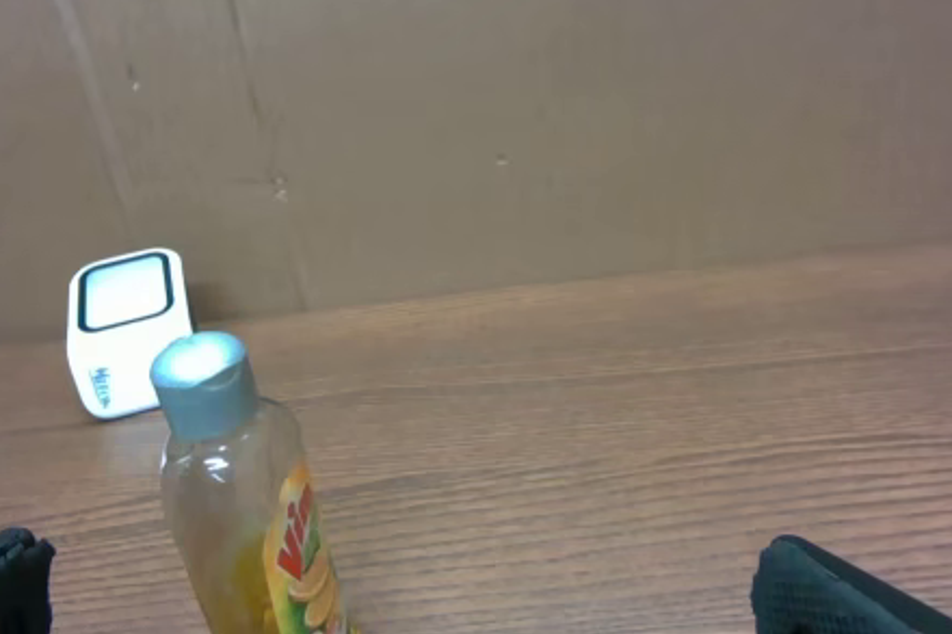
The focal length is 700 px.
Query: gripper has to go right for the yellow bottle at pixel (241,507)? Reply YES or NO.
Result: NO
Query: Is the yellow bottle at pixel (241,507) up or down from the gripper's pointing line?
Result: down
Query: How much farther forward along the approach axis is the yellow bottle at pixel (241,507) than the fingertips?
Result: 11.1 cm
